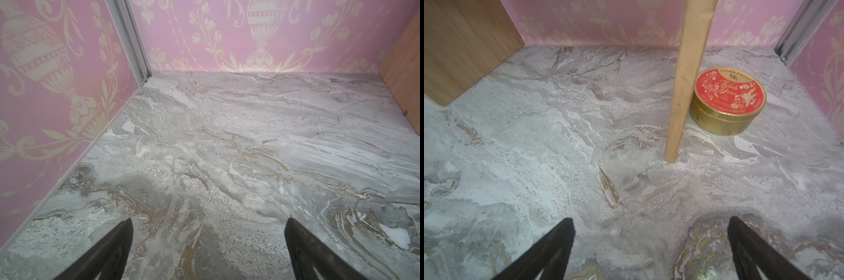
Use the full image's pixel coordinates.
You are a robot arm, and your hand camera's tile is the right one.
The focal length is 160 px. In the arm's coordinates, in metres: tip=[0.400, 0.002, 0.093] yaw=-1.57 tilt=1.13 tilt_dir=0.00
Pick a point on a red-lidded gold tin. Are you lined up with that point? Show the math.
Red-lidded gold tin: pixel (727, 99)
Where the gripper would land if lowered straight down: (649, 243)
Offset right in the picture ≈ 0.104 m
Offset up in the picture ≈ 0.148 m
Picture right, in the arm's axes = (cos(yaw), sin(yaw)) = (cos(-1.57), sin(-1.57)) = (0.001, -1.000)
Picture up, in the arm's axes = (-sin(yaw), cos(yaw)) = (1.000, 0.001)
Move = offset right × picture right + offset up × picture up = 0.104 × (0.001, -1.000) + 0.148 × (1.000, 0.001) = (0.148, -0.104) m
New position = tip + move = (0.400, 0.002) + (0.148, -0.104) = (0.548, -0.102) m
Distance to move = √(0.148² + (-0.104)²) = 0.181 m
Lined up (within 0.02 m)? 0.181 ≥ 0.02, so no
